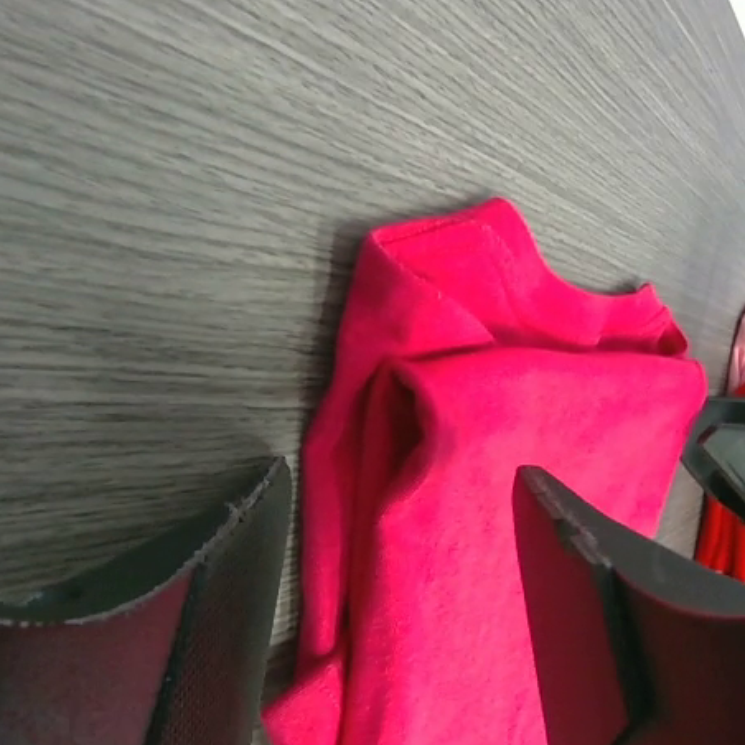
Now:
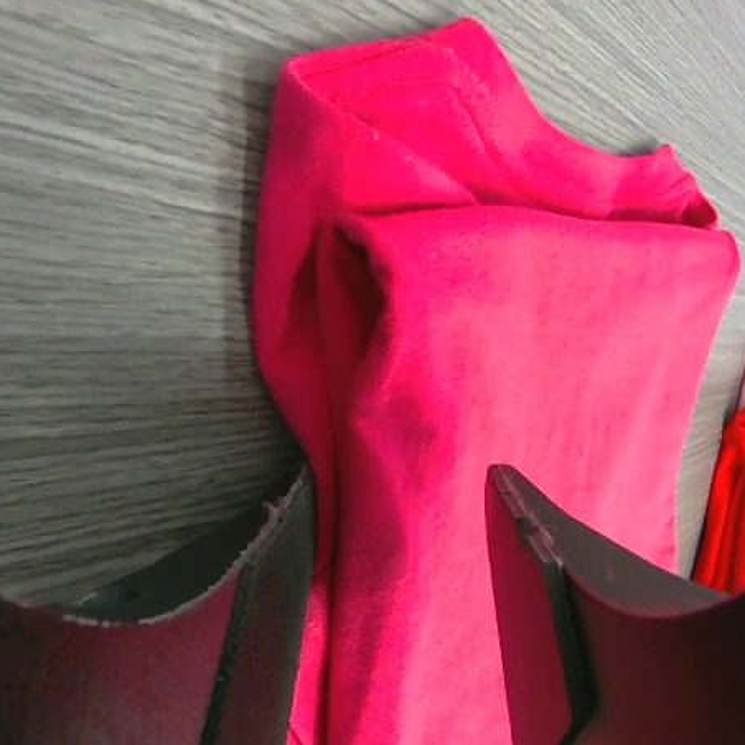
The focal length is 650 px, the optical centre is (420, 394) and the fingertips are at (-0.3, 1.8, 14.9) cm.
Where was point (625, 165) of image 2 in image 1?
[612, 303]
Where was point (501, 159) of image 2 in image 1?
[517, 303]
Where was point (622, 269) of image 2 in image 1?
[608, 396]
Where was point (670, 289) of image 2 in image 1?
[645, 411]
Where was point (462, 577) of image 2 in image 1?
[458, 661]
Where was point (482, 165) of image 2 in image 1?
[502, 309]
